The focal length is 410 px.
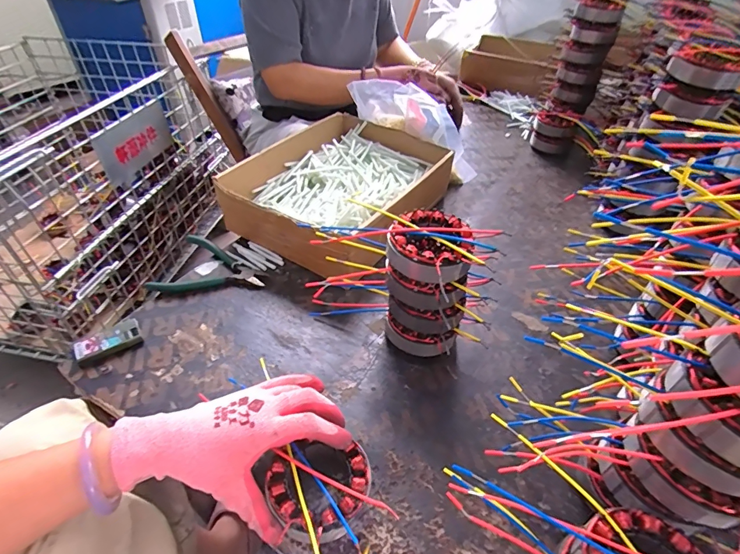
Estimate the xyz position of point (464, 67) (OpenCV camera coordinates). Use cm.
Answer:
(25.3, -55.9, 110.3)

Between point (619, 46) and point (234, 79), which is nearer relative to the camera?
point (619, 46)

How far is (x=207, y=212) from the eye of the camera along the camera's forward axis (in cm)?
136.0

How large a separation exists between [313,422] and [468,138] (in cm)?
75.8

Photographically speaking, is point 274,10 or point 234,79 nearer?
point 274,10

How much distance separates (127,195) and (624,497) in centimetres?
110.4

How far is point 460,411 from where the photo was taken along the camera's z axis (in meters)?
0.437

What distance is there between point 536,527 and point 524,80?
1.038m

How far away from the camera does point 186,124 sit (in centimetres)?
122.1

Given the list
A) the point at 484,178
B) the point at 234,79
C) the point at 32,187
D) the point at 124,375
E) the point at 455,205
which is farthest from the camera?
the point at 32,187

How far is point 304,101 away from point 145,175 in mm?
449

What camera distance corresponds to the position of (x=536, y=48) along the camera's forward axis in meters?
1.152

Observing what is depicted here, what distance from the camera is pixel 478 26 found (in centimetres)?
127.2

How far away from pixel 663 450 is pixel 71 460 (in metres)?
0.433

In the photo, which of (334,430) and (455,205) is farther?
(455,205)

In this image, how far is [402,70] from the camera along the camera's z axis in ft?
2.757

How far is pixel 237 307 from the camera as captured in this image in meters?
0.527

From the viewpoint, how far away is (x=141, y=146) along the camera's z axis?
0.996 m

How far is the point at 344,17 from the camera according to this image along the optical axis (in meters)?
0.912

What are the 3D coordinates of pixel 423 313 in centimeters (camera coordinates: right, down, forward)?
(5.6, 3.8, 43.7)

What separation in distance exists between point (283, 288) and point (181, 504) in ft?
0.951

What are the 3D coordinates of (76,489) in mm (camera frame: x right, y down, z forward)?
(-212, 154, 299)

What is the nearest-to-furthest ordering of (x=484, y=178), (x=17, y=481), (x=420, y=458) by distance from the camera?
1. (x=17, y=481)
2. (x=420, y=458)
3. (x=484, y=178)
